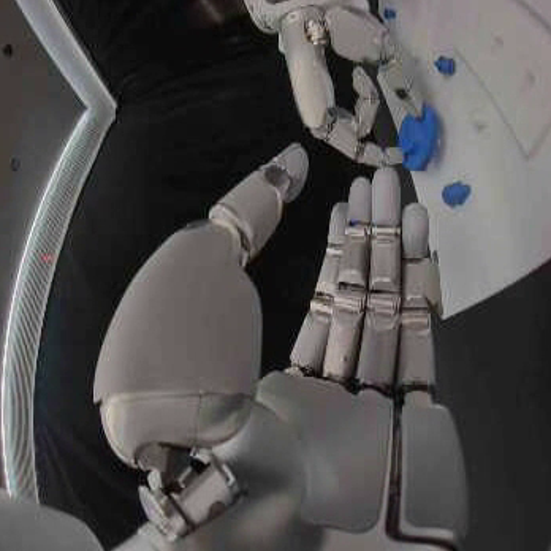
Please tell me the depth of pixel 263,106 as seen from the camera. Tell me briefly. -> Pixel 263,106 is at a depth of 95.7 cm.
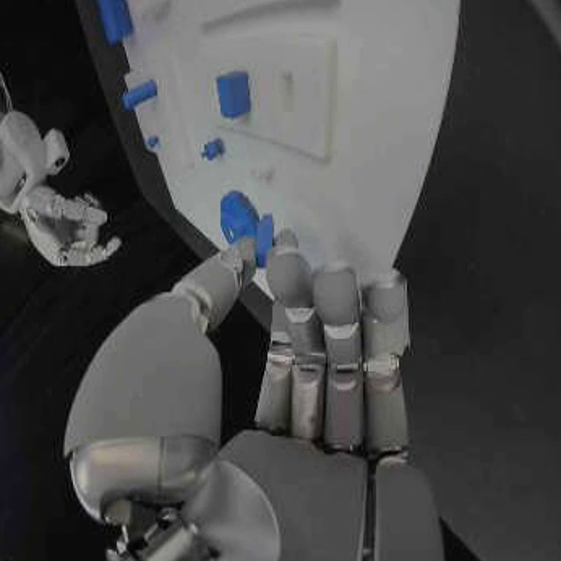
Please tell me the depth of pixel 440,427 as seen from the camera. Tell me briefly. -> Pixel 440,427 is at a depth of 16.4 cm.
